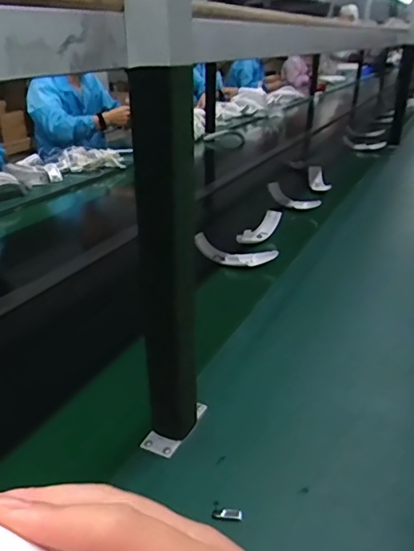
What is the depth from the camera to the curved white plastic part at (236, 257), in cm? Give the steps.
Edges: (194, 237), (277, 256)
Real size across the line of sight ≈ 18.4 cm
Apparent size = √((277 - 194)² + (256 - 237)²) = 85 px
Focal length ≈ 490 px
Distance = focal length × real size / apparent size = 490 × 18.4 / 85 = 106.1 cm
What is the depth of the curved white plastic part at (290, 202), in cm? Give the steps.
Edges: (267, 185), (319, 206)
Real size across the line of sight ≈ 16.0 cm
Apparent size = √((319 - 267)² + (206 - 185)²) = 56 px
Distance = focal length × real size / apparent size = 490 × 16.0 / 56 = 140.0 cm
